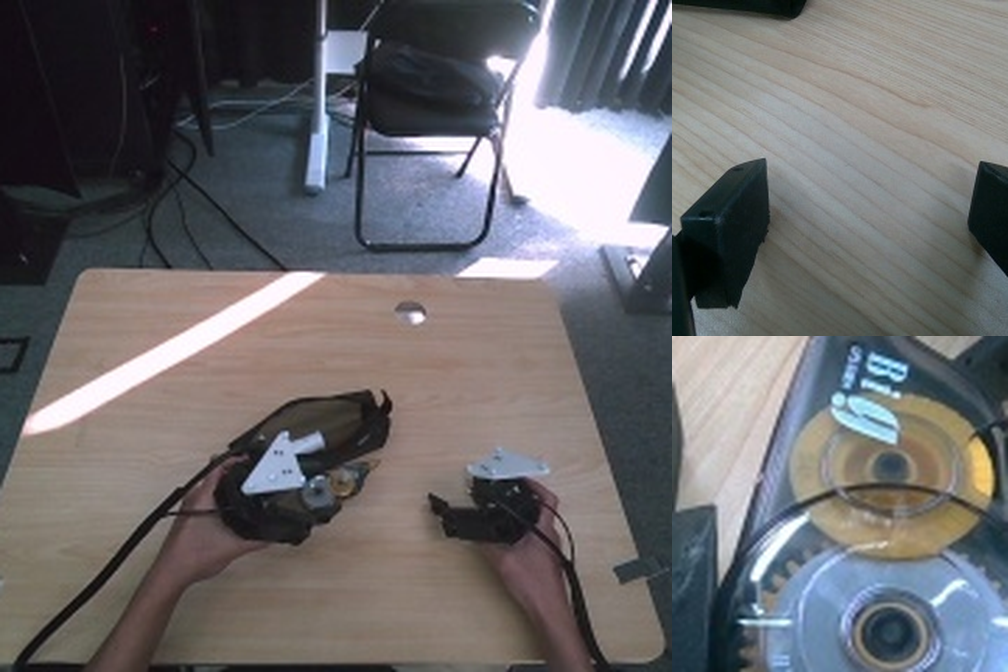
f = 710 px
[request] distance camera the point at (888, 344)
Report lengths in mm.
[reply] It's roughly 103 millimetres from the lens.
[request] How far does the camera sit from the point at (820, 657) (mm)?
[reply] Close to 86 millimetres.
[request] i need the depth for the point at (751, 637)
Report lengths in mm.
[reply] Roughly 88 millimetres.
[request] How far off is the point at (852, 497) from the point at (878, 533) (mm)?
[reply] It comes to 6 millimetres.
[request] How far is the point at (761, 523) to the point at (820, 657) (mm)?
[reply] My estimate is 20 millimetres.
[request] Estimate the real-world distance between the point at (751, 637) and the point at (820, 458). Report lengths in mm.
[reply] I'd say 26 millimetres.
